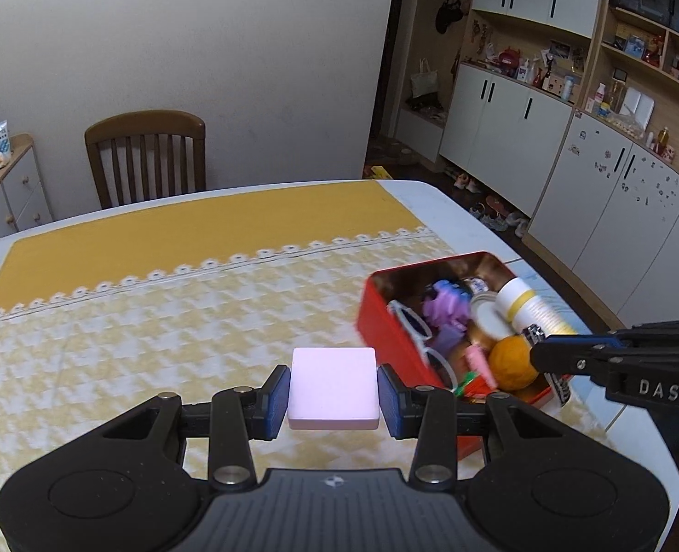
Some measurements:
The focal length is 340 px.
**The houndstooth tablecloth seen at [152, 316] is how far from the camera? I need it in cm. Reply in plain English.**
From the lens, the houndstooth tablecloth seen at [152, 316] is about 33.0 centimetres away.

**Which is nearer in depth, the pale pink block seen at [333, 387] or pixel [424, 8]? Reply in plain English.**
In this photo, of the pale pink block seen at [333, 387] and pixel [424, 8], the one closer to the camera is the pale pink block seen at [333, 387].

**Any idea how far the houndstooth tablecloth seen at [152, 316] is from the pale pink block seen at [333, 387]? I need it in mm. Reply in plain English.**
A straight line from the houndstooth tablecloth seen at [152, 316] to the pale pink block seen at [333, 387] would be 268 millimetres long.

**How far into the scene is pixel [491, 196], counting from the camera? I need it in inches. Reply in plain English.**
The distance from the camera to pixel [491, 196] is 90.6 inches.

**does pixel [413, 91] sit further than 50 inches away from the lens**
Yes

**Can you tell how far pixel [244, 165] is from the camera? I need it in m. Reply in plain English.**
In this image, the depth of pixel [244, 165] is roughly 1.204 metres.

